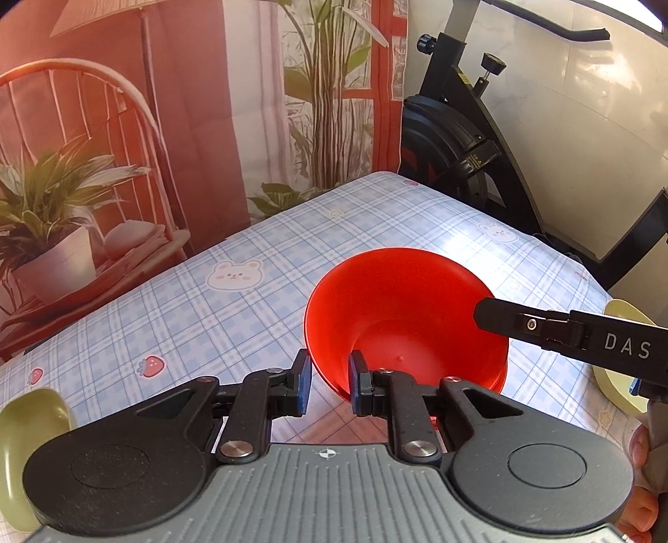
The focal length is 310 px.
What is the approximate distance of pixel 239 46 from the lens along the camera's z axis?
326 mm

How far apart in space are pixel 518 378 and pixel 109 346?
1.357ft

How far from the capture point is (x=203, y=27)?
0.28 meters

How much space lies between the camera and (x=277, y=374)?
10.3 cm

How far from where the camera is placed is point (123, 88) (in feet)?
0.87

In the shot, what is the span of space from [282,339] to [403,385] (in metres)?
0.20

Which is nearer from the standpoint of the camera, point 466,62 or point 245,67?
point 245,67

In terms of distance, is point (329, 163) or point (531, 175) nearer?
point (329, 163)

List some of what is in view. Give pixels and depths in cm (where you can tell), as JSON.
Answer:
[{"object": "green plate", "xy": [29, 443]}, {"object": "table", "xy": [251, 293], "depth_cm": 32.2}, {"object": "big bowl", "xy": [407, 313], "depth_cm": 20.2}]

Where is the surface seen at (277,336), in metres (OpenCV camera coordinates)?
(-0.046, 0.050, 0.283)

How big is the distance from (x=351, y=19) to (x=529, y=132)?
2.063 ft

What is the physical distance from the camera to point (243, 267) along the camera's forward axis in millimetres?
349

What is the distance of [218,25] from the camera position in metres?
0.28

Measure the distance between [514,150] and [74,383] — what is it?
3.637 feet

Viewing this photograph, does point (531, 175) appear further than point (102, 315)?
Yes

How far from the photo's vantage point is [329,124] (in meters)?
0.51

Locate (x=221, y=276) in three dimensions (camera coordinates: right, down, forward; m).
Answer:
(-0.121, -0.007, 0.341)

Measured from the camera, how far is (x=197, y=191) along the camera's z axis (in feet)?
1.45
